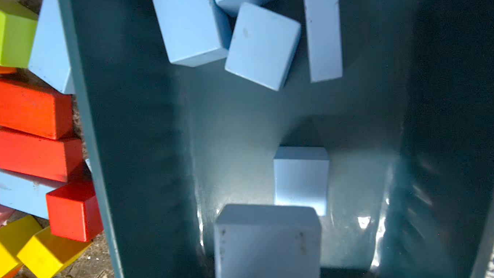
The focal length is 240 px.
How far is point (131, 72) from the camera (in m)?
0.12
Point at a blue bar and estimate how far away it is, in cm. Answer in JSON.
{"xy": [267, 265], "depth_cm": 6.9}
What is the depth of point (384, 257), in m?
0.17
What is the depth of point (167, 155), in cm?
15.0
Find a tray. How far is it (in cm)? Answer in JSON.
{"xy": [112, 167], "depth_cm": 11.4}
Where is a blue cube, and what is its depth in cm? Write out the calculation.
Location: (301, 179)
Edge pixels: (274, 180), (328, 181)
Size in pixels = √((328 - 274)² + (181 - 180)²) = 54 px
Real size ≈ 2.9 cm
Depth = focal length · real size / size in pixels = 240 · 2.9 / 54 = 12.9 cm
